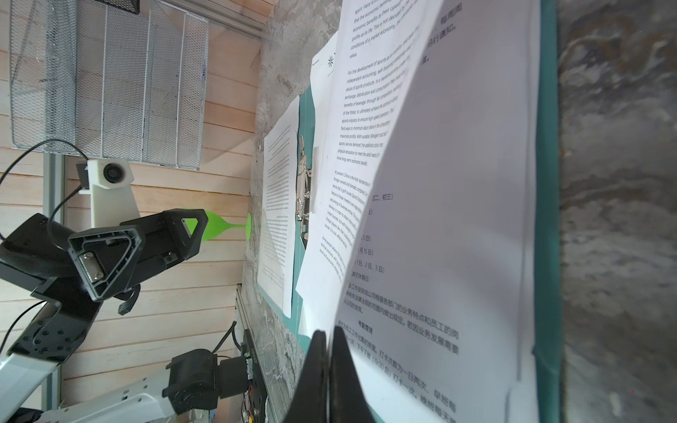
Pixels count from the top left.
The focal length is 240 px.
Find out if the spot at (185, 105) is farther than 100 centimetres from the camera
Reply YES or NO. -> NO
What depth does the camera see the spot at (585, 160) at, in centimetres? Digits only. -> 8.2
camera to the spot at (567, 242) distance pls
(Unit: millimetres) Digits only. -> 85
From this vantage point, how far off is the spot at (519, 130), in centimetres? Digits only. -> 9.9
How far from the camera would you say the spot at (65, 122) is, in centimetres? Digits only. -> 52.5
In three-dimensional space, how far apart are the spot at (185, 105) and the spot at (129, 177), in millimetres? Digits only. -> 343
